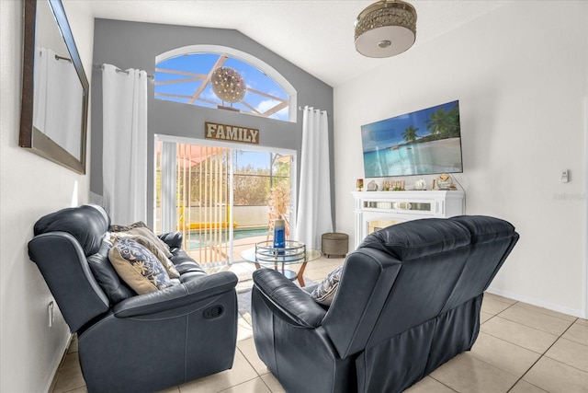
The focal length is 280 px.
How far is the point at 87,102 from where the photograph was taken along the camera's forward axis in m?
2.83

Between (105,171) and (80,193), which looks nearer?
(80,193)

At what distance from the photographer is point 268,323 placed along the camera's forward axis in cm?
159

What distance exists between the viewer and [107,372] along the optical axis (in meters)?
1.39

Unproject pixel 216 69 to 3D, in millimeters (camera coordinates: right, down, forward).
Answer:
(-1175, -1919, 4305)

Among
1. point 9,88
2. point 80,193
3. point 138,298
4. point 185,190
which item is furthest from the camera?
point 185,190

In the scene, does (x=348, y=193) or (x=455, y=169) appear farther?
(x=348, y=193)

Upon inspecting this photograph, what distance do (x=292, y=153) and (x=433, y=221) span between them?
12.5 ft

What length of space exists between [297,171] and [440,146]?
2.29 m

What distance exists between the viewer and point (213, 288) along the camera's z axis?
1525 millimetres

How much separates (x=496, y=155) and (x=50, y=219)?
3.90 meters

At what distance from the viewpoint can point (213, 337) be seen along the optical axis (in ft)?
5.31

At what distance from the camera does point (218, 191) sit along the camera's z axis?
179 inches

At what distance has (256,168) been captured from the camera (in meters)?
5.24

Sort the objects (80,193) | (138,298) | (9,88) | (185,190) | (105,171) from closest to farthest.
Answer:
(9,88), (138,298), (80,193), (105,171), (185,190)

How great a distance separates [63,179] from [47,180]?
1.53 ft

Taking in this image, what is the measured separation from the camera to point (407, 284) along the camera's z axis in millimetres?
1146

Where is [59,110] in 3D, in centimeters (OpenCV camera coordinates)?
(-144, -52, 174)

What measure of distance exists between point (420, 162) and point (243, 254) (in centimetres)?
256

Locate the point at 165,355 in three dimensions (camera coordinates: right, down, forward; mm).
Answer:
(-680, 843, 1508)

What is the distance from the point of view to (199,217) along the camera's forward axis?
4453 mm

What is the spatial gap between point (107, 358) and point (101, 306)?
267 millimetres

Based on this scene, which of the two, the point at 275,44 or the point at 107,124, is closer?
the point at 107,124
